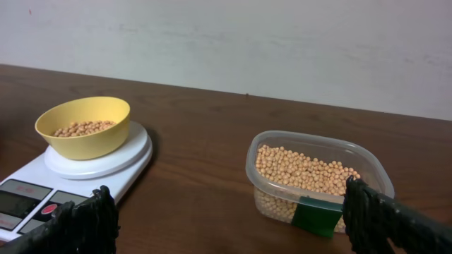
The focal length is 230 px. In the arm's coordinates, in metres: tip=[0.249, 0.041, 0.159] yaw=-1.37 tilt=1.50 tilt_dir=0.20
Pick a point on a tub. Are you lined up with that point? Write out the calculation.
Tub: pixel (367, 159)
Where the gripper would land if it went straight down: below the image
Offset right in the image ~ 0.187 m
Offset up in the image ~ 0.170 m
Image right, in the arm's axes = (cos(yaw), sin(yaw)) = (cos(-1.37), sin(-1.37)) = (0.199, -0.980)
Image up, in the arm's axes = (-sin(yaw), cos(yaw)) = (0.980, 0.199)
Move = offset right * image right + offset up * image up = 0.187 * (0.199, -0.980) + 0.170 * (0.980, 0.199) = (0.204, -0.149) m
Target = tip + move = (0.249, 0.041) + (0.204, -0.149) = (0.453, -0.108) m
Length of the move = sqrt(0.204**2 + (-0.149)**2) = 0.253 m
Lined up (within 0.02 m)? 0.253 >= 0.02, so no
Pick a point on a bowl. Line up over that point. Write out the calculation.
Bowl: pixel (85, 144)
Where the gripper would land if it went straight down: below the image
Offset right in the image ~ -0.168 m
Offset up in the image ~ 0.168 m
Image right, in the arm's axes = (cos(yaw), sin(yaw)) = (cos(-1.37), sin(-1.37)) = (0.199, -0.980)
Image up, in the arm's axes = (-sin(yaw), cos(yaw)) = (0.980, 0.199)
Move = offset right * image right + offset up * image up = -0.168 * (0.199, -0.980) + 0.168 * (0.980, 0.199) = (0.131, 0.198) m
Target = tip + move = (0.249, 0.041) + (0.131, 0.198) = (0.380, 0.239) m
Length of the move = sqrt(0.131**2 + 0.198**2) = 0.237 m
Lined up before the move (within 0.02 m)? 0.237 >= 0.02, so no
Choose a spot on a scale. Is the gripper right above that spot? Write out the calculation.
Scale: pixel (106, 169)
Where the gripper would land if it went straight down: below the image
Offset right in the image ~ -0.148 m
Offset up in the image ~ 0.168 m
Image right, in the arm's axes = (cos(yaw), sin(yaw)) = (cos(-1.37), sin(-1.37)) = (0.199, -0.980)
Image up, in the arm's axes = (-sin(yaw), cos(yaw)) = (0.980, 0.199)
Move = offset right * image right + offset up * image up = -0.148 * (0.199, -0.980) + 0.168 * (0.980, 0.199) = (0.135, 0.178) m
Target = tip + move = (0.249, 0.041) + (0.135, 0.178) = (0.384, 0.219) m
Length of the move = sqrt(0.135**2 + 0.178**2) = 0.223 m
Lined up (within 0.02 m)? 0.223 >= 0.02, so no
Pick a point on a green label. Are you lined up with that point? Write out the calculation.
Green label: pixel (318, 215)
Where the gripper would land if it went straight down: below the image
Offset right in the image ~ 0.108 m
Offset up in the image ~ 0.106 m
Image right, in the arm's axes = (cos(yaw), sin(yaw)) = (cos(-1.37), sin(-1.37)) = (0.199, -0.980)
Image up, in the arm's axes = (-sin(yaw), cos(yaw)) = (0.980, 0.199)
Move = offset right * image right + offset up * image up = 0.108 * (0.199, -0.980) + 0.106 * (0.980, 0.199) = (0.125, -0.085) m
Target = tip + move = (0.249, 0.041) + (0.125, -0.085) = (0.374, -0.044) m
Length of the move = sqrt(0.125**2 + (-0.085)**2) = 0.151 m
Lined up (within 0.02 m)? 0.151 >= 0.02, so no
